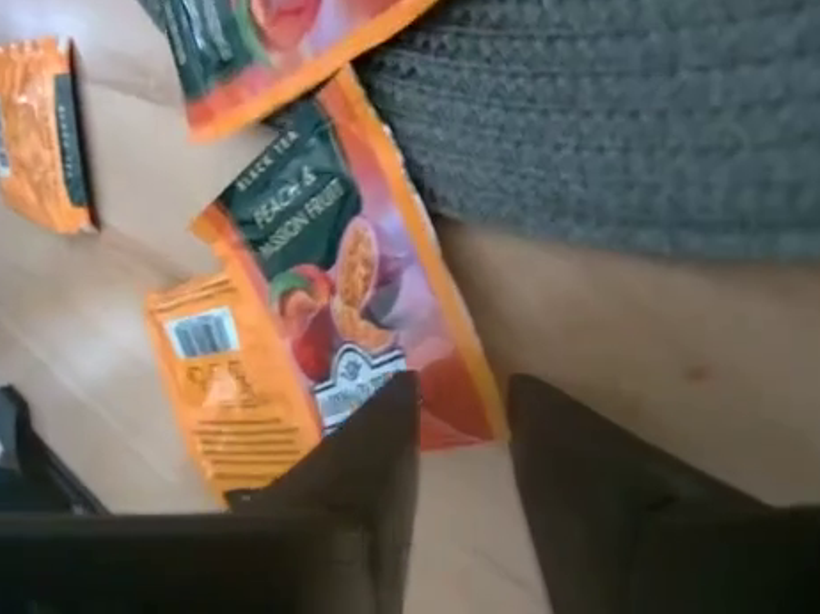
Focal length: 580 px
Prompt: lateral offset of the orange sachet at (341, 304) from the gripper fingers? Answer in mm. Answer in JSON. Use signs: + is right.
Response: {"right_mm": -27}

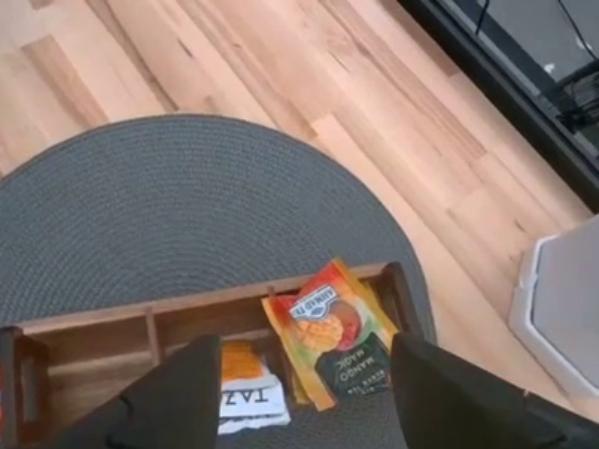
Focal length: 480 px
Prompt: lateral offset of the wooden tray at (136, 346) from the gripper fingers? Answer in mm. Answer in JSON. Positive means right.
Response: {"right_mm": -98}

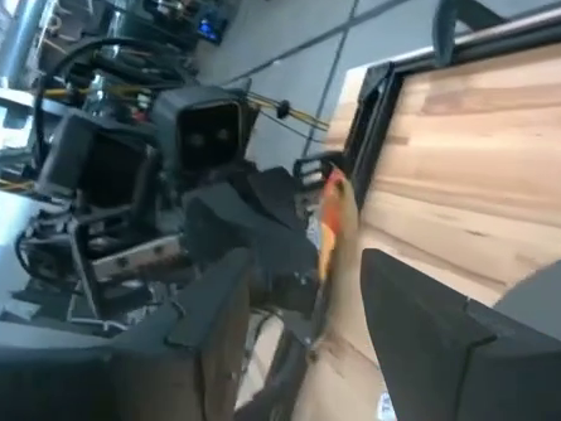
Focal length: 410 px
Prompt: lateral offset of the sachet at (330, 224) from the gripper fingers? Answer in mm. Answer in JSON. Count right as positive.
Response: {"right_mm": 13}

